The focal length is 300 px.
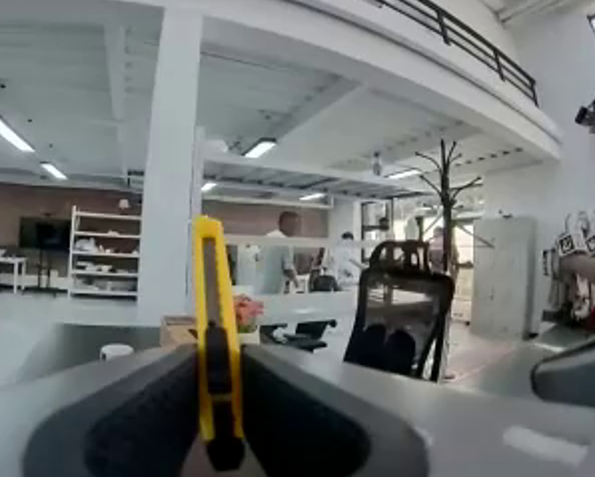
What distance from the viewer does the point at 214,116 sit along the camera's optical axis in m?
3.04

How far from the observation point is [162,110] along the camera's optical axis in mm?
1168

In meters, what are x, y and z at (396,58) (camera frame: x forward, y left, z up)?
(1.939, -0.751, 1.235)

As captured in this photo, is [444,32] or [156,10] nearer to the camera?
[156,10]

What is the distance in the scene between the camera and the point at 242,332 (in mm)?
909

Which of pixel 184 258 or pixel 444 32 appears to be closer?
pixel 184 258

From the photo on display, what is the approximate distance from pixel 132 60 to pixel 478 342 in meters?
5.01

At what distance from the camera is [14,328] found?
8.312 feet

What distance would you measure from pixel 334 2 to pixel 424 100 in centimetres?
113.8

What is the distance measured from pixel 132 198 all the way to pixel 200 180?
3.65 metres

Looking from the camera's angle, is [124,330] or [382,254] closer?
[124,330]

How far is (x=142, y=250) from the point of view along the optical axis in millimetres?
1147

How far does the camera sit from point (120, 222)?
4.19 meters

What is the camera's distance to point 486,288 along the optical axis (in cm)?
450.5

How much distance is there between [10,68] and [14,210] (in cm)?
304.1

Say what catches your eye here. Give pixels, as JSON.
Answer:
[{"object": "knife", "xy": [218, 336]}]

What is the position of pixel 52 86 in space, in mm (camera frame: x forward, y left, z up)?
(1969, 2217, 1409)

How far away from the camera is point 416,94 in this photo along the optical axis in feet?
7.29
